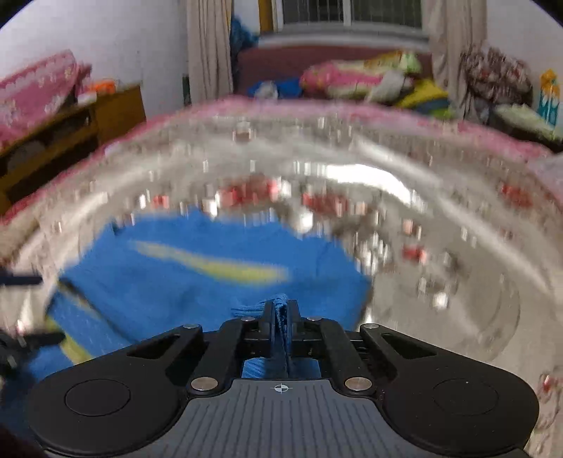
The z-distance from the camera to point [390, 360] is 2.5in.
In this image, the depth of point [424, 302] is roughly 9.3in.
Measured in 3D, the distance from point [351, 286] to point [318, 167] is 11.4in.
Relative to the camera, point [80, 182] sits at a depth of 22.4in.
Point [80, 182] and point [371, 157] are 29.8in apart.
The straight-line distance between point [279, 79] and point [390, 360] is 86.1in.
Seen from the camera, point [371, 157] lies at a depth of 19.1in.
